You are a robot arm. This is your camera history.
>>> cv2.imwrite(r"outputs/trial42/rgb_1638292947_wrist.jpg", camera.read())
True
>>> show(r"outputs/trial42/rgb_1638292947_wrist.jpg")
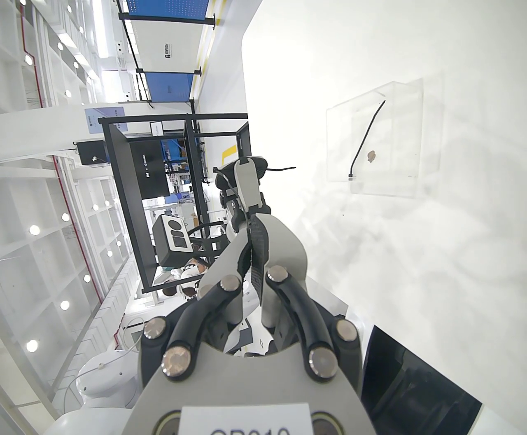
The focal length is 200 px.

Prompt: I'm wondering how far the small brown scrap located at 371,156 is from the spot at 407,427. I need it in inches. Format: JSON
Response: {"result_in": 31.6}

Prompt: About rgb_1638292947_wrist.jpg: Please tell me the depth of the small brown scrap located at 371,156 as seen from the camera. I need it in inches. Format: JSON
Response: {"result_in": 9.9}

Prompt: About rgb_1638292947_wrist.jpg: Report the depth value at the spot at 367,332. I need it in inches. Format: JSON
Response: {"result_in": 26.8}

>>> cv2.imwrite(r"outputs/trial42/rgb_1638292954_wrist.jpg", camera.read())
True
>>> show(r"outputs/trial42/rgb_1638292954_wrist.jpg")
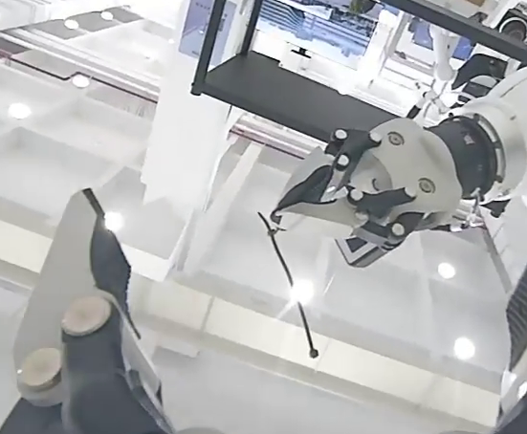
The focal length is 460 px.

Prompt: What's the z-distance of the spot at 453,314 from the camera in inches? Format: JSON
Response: {"result_in": 154.2}

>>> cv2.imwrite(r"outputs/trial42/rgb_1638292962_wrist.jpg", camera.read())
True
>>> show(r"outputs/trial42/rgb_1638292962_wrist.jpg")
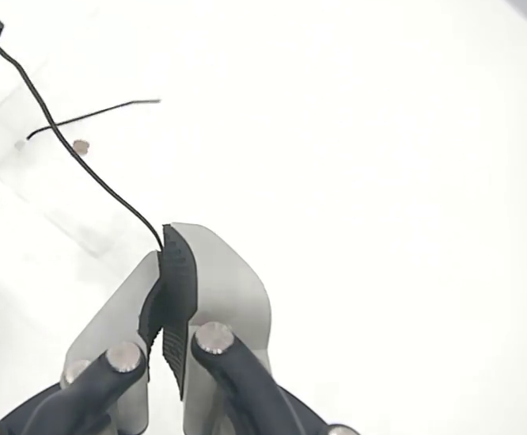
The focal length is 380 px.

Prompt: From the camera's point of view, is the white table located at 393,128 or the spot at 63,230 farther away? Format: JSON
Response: {"result": "white table located at 393,128"}

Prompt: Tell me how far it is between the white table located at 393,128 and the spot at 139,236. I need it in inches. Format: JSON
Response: {"result_in": 8.3}

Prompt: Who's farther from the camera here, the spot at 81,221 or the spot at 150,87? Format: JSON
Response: {"result": "spot at 150,87"}

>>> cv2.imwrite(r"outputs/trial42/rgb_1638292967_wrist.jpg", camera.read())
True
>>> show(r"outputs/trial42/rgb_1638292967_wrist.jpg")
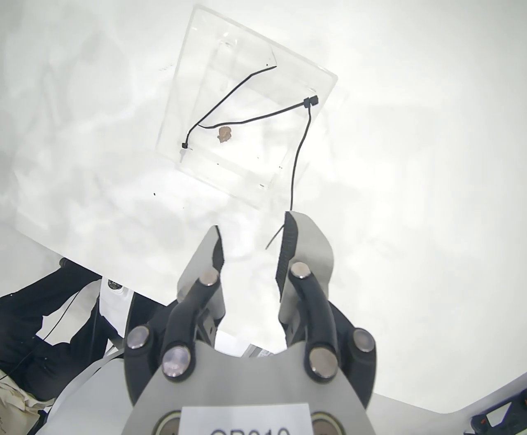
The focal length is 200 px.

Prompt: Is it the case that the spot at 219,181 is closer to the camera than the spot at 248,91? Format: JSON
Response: {"result": false}

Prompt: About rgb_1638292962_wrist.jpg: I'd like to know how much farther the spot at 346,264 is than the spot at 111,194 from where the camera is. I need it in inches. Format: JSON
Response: {"result_in": 1.6}

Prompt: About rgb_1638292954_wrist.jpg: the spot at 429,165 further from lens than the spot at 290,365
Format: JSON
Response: {"result": false}

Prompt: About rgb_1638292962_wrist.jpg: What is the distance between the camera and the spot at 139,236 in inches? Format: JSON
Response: {"result_in": 9.3}

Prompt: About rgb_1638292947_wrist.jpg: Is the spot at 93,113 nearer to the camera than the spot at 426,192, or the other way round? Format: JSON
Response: {"result": "spot at 426,192"}

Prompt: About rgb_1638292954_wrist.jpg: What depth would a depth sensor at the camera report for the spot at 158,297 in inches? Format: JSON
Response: {"result_in": 138.2}

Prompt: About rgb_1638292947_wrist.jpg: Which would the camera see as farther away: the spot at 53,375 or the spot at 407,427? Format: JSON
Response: {"result": "spot at 53,375"}

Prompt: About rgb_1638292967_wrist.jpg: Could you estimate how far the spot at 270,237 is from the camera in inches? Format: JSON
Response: {"result_in": 8.4}

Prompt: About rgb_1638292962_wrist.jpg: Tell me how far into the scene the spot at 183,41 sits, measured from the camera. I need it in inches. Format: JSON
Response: {"result_in": 11.0}

